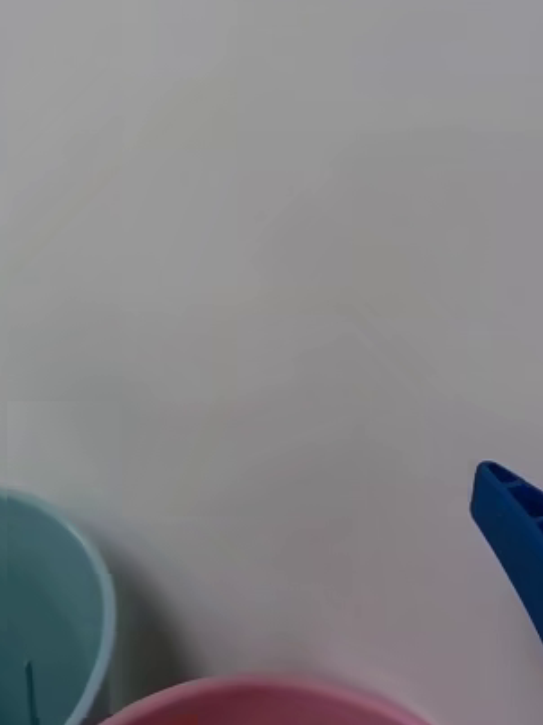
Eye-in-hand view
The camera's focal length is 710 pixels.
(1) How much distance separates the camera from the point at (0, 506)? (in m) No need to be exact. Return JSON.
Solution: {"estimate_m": 0.32}
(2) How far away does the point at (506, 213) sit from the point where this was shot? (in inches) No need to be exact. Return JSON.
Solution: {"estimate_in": 7}
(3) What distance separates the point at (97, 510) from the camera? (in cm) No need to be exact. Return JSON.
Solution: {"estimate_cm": 33}
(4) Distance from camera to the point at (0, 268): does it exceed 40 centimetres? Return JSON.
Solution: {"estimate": false}
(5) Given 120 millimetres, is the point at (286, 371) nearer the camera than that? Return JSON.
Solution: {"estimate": false}
